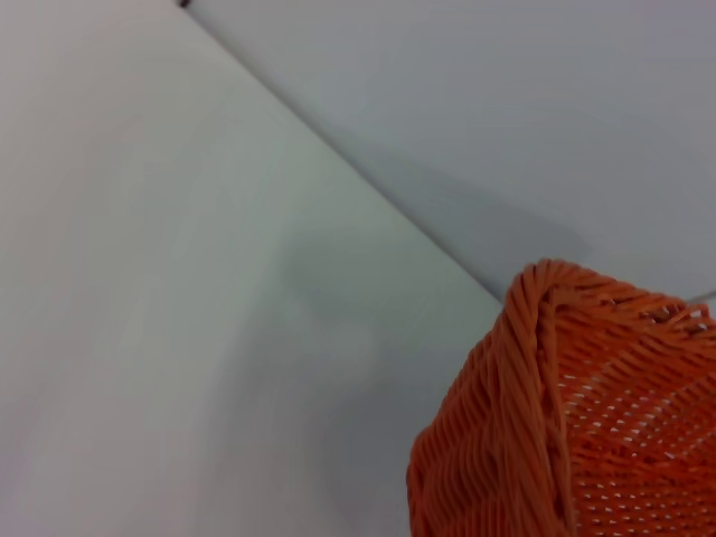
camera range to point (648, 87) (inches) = 15.2
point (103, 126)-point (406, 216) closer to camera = point (103, 126)
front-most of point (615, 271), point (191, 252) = point (191, 252)
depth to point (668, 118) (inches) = 15.6
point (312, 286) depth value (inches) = 16.4
